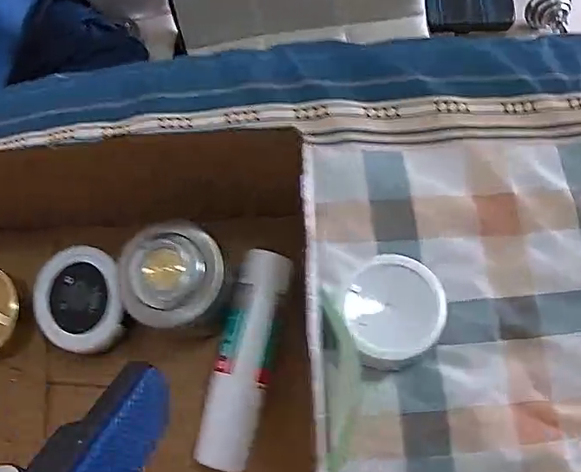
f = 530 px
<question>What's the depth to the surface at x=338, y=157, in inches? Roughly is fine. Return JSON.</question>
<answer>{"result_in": 15}</answer>
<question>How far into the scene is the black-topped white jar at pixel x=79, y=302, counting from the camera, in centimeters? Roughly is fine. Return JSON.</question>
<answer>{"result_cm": 34}</answer>
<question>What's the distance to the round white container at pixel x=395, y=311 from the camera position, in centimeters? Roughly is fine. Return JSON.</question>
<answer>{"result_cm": 31}</answer>
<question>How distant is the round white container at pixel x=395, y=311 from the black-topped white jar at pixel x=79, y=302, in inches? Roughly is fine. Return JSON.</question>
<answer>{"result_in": 8}</answer>
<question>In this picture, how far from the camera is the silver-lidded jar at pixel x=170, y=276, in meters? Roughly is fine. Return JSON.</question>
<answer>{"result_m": 0.30}</answer>
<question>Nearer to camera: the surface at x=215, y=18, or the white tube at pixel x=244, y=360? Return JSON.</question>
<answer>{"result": "white tube at pixel x=244, y=360"}</answer>
